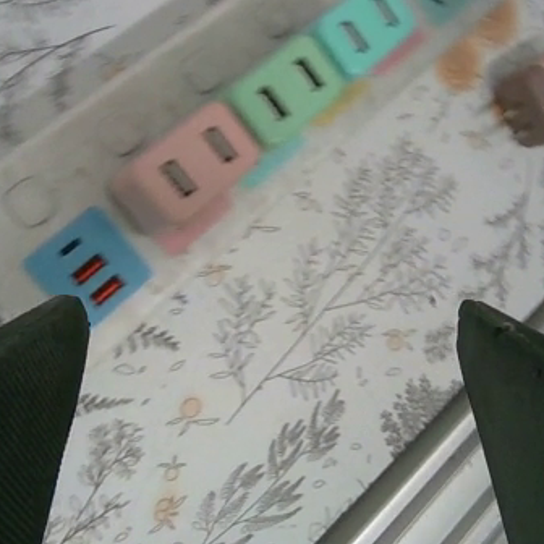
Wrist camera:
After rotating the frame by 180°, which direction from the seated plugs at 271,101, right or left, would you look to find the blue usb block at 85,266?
right
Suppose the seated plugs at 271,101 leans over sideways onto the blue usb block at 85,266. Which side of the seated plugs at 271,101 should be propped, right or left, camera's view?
left
